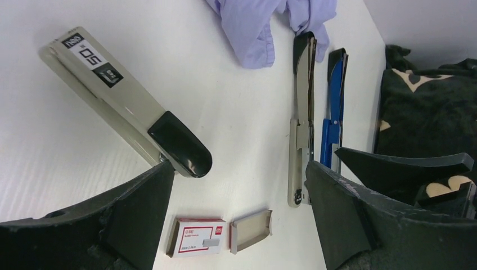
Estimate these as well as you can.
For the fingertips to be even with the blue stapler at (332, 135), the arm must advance 217 mm.
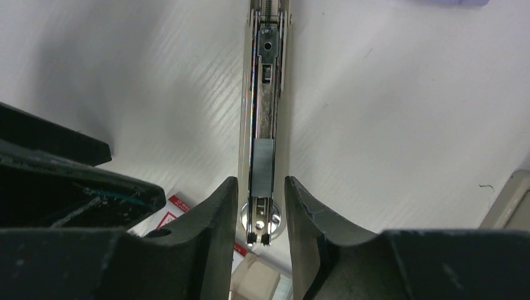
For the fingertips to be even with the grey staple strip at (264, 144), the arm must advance 22 mm.
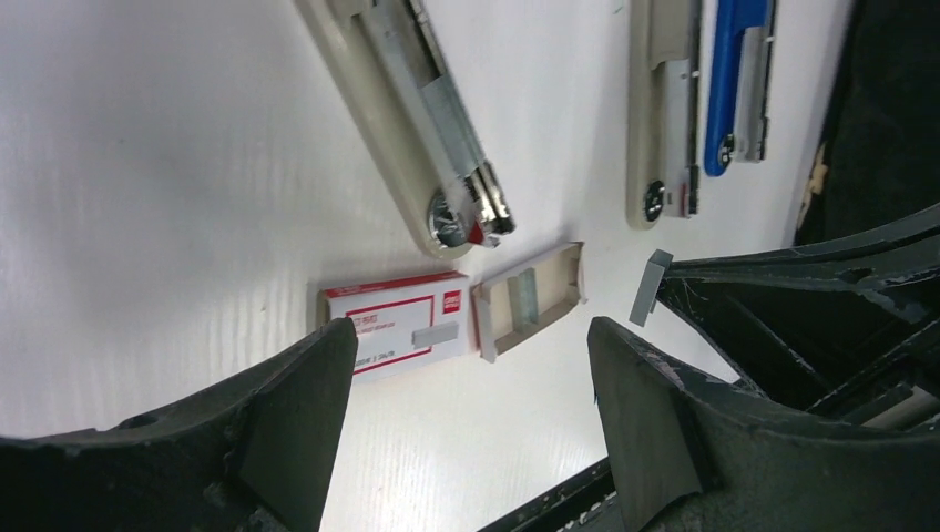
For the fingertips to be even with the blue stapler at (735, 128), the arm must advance 226 mm.
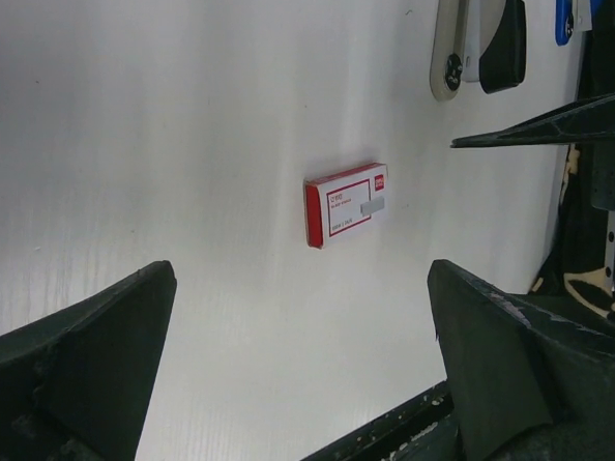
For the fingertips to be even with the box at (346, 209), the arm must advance 95 mm.
